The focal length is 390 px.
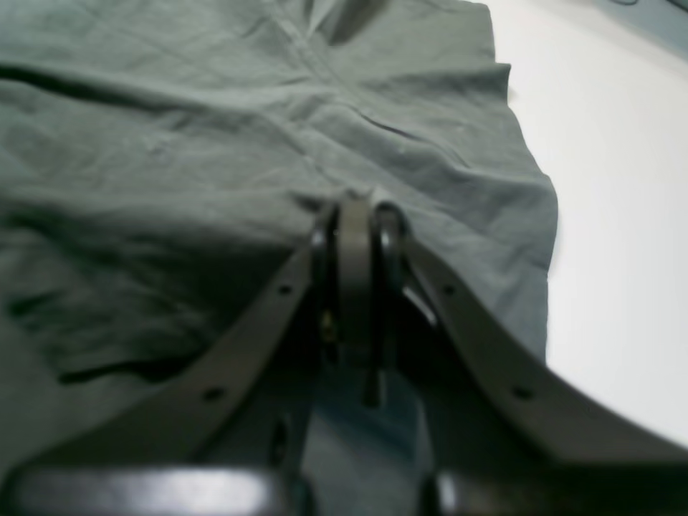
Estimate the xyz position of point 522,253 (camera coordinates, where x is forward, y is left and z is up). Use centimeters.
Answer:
(23.3, -10.8, 0.3)

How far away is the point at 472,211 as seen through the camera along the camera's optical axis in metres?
0.24

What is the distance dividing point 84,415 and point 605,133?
369 mm

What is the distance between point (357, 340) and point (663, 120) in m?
0.37

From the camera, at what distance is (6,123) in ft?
0.72

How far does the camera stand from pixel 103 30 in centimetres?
25.8

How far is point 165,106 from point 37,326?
0.14 meters

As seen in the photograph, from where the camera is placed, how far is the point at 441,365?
2.91 inches

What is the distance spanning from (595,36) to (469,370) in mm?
417

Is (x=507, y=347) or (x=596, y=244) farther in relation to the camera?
(x=596, y=244)

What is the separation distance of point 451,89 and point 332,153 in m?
0.11

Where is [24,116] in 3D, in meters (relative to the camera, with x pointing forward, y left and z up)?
(0.223, 0.176, 0.078)

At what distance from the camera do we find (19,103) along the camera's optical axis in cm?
22.6

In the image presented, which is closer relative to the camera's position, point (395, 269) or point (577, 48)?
point (395, 269)

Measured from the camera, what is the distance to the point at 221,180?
8.89 inches

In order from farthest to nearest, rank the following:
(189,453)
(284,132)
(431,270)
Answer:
(284,132) → (431,270) → (189,453)

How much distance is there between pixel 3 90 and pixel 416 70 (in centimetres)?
25.4

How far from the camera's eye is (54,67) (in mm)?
238

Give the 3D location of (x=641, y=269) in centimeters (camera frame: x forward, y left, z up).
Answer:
(24.5, -19.4, -0.8)

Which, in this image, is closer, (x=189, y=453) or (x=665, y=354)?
(x=189, y=453)

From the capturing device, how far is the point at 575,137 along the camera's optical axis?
287mm

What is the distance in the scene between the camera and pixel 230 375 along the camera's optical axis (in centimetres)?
6.3

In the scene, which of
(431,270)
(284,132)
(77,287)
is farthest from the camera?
(284,132)
